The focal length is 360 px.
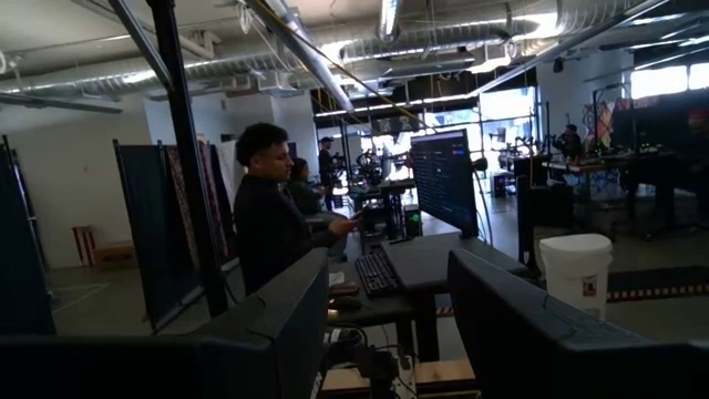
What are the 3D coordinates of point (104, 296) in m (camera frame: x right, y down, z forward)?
(-2.957, 1.094, 4.174)

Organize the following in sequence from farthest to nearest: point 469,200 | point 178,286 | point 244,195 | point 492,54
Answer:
point 492,54 → point 178,286 → point 244,195 → point 469,200

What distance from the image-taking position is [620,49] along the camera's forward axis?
5243mm

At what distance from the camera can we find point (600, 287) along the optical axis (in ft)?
7.701

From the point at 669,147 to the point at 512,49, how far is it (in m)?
2.372

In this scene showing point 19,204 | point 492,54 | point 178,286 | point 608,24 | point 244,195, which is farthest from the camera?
point 492,54

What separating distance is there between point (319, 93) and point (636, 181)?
175.43 inches

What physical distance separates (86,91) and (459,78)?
5.199 m

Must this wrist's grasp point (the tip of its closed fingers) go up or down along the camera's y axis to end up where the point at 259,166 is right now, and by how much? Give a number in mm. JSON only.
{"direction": "up", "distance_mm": 173}

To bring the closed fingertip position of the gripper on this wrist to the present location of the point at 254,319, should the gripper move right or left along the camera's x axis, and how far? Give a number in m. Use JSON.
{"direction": "left", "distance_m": 0.029}

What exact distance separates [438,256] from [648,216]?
14.129 ft

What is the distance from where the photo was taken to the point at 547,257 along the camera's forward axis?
2.510m

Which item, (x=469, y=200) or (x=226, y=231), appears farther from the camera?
(x=226, y=231)

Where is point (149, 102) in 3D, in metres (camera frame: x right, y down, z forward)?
(-2.876, -1.376, 4.930)

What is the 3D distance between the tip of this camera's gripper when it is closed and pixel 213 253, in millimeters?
800

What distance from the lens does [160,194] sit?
3.518 m

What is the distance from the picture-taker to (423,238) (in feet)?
5.874

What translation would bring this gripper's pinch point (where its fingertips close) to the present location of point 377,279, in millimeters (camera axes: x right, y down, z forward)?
(66, 291, 1340)

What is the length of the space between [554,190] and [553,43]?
223.6 cm

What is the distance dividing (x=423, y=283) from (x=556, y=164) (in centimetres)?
441.1

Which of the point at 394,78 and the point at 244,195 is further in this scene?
the point at 394,78

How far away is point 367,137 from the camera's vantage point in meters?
5.540

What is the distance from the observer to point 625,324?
2507 mm

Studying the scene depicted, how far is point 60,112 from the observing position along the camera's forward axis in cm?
474.2

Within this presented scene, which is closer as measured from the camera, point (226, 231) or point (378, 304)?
point (378, 304)

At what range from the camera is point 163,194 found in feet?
11.654

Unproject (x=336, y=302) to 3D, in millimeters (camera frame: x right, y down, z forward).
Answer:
(-81, 367, 1335)
